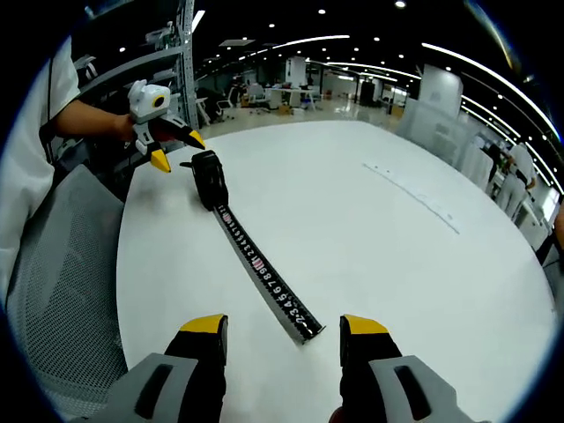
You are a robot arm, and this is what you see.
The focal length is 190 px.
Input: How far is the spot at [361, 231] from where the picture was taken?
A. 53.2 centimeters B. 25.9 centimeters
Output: B. 25.9 centimeters
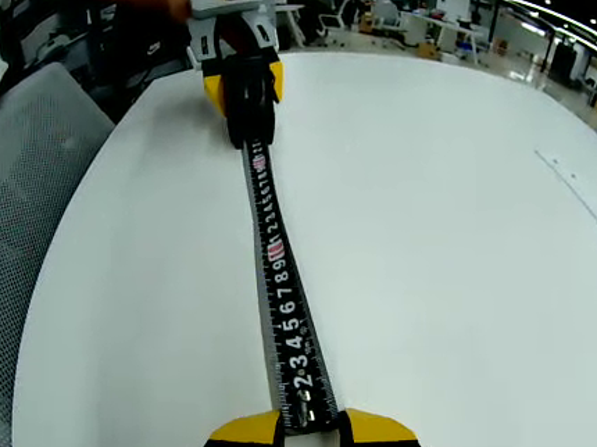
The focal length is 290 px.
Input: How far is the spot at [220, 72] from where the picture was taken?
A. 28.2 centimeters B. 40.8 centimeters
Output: A. 28.2 centimeters
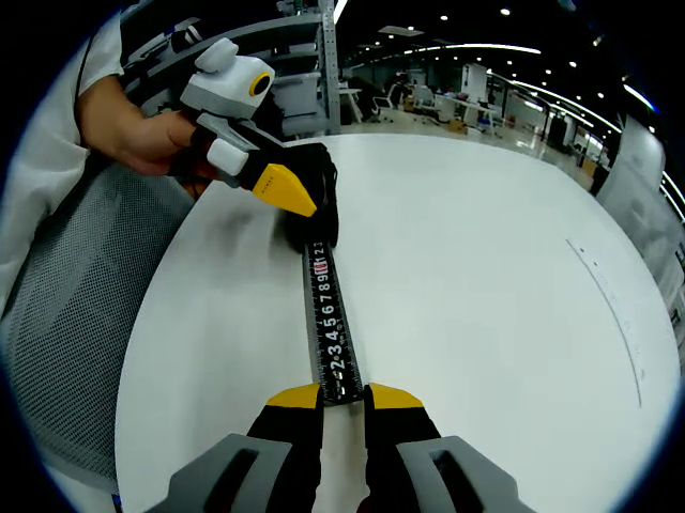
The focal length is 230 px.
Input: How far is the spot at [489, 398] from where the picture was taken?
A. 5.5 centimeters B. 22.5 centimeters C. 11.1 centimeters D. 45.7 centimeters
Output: C. 11.1 centimeters
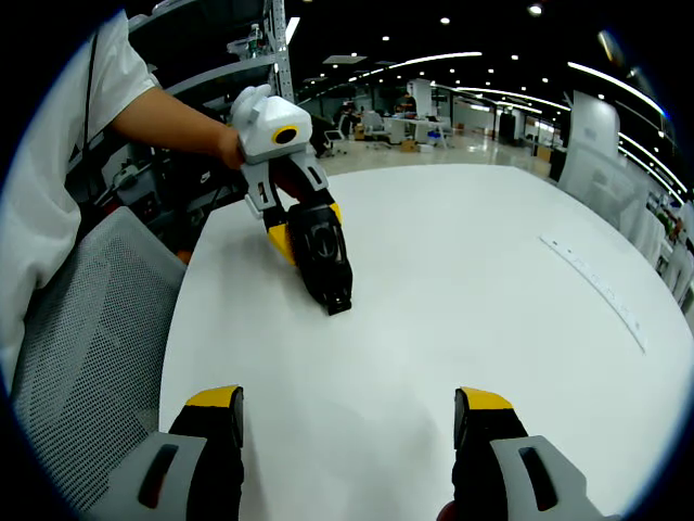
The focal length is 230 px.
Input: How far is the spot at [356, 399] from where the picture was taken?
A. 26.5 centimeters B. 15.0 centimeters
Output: B. 15.0 centimeters
